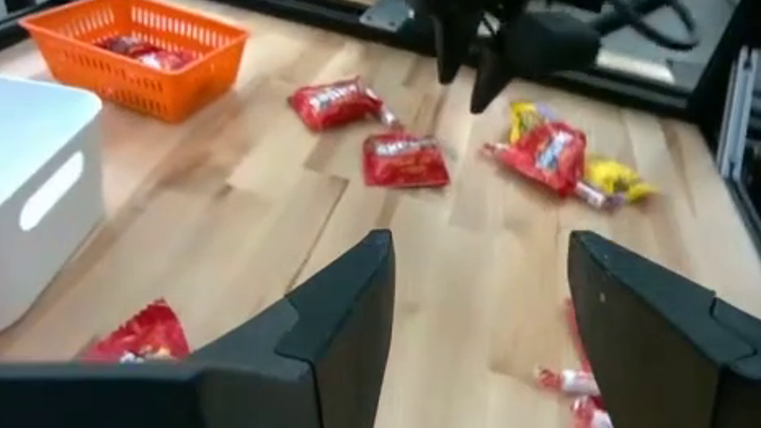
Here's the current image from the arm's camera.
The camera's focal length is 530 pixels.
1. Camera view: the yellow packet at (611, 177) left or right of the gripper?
right
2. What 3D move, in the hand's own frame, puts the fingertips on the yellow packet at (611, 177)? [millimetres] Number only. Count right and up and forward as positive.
[151, -127, 359]
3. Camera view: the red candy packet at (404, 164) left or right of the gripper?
left
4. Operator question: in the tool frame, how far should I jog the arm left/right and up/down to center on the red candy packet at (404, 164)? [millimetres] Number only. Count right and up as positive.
[-39, -105]
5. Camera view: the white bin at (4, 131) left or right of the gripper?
left
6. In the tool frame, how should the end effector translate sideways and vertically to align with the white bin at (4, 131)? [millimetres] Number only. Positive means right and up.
[-290, -43]
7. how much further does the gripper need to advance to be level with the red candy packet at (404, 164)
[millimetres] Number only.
335
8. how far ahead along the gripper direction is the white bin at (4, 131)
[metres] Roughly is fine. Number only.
0.23
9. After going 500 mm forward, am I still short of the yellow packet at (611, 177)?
No
